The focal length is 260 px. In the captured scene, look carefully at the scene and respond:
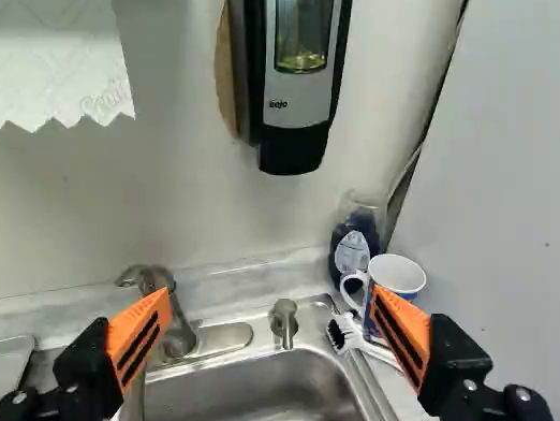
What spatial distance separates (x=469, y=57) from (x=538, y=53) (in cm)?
8.3

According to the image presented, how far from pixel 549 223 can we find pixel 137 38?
19.08 inches

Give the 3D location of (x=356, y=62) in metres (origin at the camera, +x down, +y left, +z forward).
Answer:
(-0.204, -0.106, 0.382)

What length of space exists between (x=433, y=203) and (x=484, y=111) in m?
0.132

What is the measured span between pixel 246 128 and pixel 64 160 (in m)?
0.251

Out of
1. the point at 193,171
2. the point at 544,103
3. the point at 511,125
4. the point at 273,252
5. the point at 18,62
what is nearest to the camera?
the point at 18,62

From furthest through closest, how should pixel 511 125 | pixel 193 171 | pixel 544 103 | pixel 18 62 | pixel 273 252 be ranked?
pixel 273 252, pixel 193 171, pixel 511 125, pixel 544 103, pixel 18 62

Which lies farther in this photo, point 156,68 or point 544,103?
point 156,68

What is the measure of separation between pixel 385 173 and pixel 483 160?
0.561 feet

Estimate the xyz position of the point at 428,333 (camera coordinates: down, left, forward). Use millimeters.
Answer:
(62, -75, 126)

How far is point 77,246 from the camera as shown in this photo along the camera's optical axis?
0.401 m

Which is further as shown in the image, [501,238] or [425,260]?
[425,260]

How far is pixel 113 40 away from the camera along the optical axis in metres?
0.156

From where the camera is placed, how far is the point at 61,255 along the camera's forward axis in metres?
0.400

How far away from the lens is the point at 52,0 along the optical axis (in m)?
0.139

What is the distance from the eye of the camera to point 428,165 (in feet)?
1.348

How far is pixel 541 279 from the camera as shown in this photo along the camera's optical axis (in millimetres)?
269

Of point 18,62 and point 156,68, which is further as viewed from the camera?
point 156,68

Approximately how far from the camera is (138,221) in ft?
1.353

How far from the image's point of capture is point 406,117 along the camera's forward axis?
447mm

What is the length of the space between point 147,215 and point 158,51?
0.758 ft

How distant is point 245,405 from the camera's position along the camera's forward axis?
0.472 metres

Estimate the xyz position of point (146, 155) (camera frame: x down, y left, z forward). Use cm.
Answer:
(-7.8, 19.1, 36.6)
